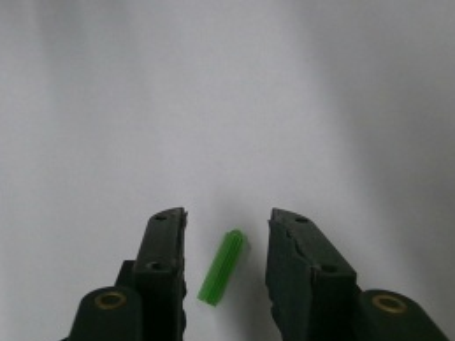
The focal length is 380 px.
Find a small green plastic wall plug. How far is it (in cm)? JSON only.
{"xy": [222, 266], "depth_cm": 12.3}
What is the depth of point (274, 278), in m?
0.094
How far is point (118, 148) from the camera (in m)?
0.148
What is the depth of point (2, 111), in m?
0.164
